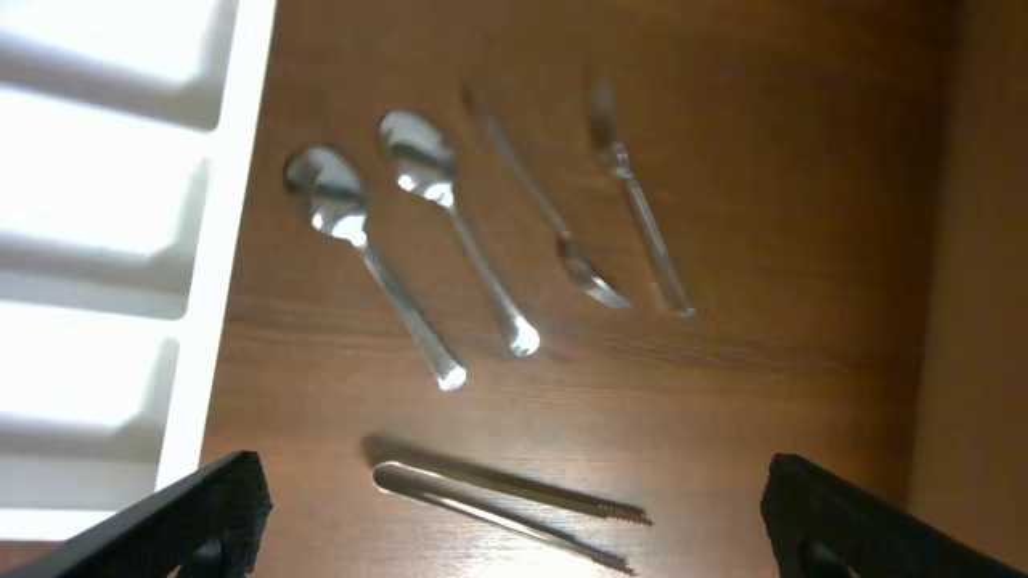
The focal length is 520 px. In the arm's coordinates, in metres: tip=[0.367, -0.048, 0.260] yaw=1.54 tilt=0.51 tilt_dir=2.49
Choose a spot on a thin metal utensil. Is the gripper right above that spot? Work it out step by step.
Thin metal utensil: at (612, 151)
Where the gripper would land: (386, 328)
Offset right in the image ~ 0.171 m
Offset up in the image ~ 0.133 m
Image right, in the arm's axes = (cos(yaw), sin(yaw)) = (cos(1.54), sin(1.54)) = (0.031, 1.000)
Image up, in the arm's axes = (-sin(yaw), cos(yaw)) = (-1.000, 0.031)
Move = offset right * image right + offset up * image up = 0.171 * (0.031, 1.000) + 0.133 * (-1.000, 0.031) = (-0.128, 0.175) m
Goal = tip + move = (0.367, -0.048) + (-0.128, 0.175) = (0.239, 0.127) m
Distance to move = sqrt((-0.128)**2 + 0.175**2) = 0.217 m
Lined up (within 0.02 m)? 0.217 >= 0.02, so no
